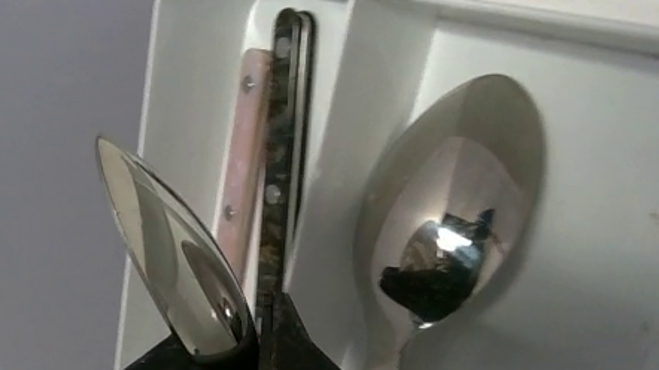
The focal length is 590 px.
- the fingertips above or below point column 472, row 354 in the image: above
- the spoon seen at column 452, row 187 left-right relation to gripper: right
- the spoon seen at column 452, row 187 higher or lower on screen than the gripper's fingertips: higher
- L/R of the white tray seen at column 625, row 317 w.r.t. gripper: right
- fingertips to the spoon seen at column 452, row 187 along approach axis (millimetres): 21
